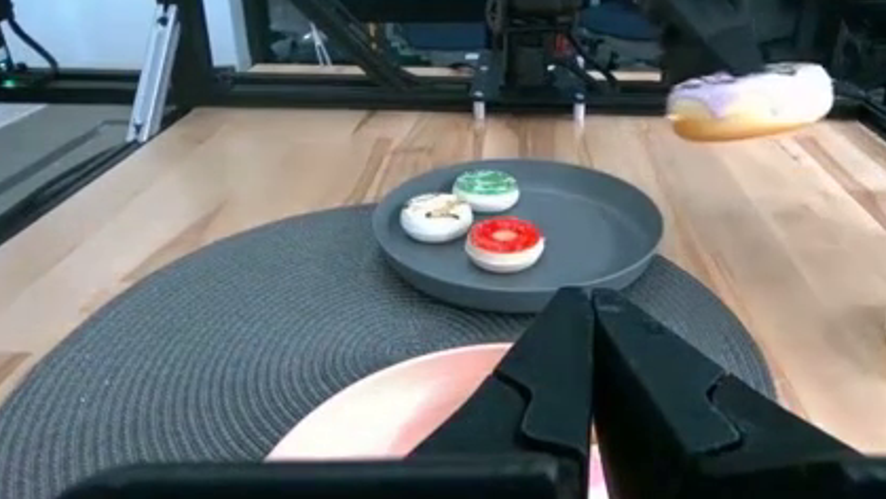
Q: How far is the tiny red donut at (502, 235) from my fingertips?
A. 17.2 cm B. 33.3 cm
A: B
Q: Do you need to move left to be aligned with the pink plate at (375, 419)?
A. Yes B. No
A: A
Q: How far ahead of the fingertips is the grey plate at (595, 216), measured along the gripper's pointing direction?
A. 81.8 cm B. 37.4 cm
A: B
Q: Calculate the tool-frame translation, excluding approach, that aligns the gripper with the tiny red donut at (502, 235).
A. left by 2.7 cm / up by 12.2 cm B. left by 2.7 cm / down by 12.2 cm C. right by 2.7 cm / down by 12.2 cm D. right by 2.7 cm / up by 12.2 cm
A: B
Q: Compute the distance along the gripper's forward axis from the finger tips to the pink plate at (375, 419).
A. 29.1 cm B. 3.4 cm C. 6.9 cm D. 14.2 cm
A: D
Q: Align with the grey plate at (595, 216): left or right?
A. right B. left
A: A
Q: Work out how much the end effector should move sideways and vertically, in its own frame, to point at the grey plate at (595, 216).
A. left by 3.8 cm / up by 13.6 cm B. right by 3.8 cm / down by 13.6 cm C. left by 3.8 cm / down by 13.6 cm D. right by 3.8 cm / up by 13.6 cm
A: B
